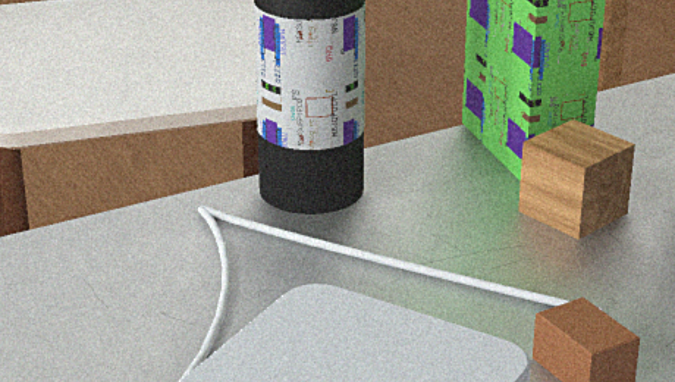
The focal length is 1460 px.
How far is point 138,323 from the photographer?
2.341 ft

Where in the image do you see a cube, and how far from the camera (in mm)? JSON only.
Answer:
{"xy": [575, 178], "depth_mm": 774}

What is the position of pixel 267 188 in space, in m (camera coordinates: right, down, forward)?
(-0.039, -0.001, 0.818)

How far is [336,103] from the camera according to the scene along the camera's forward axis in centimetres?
78.4

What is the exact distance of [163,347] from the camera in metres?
0.69

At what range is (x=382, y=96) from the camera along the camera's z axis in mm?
2900

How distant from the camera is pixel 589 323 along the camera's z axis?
0.67m

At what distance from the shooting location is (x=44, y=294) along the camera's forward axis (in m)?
0.74

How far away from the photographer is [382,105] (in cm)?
286.2

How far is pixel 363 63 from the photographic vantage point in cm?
79.3

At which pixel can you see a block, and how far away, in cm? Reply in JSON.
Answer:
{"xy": [586, 348], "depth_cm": 64.7}
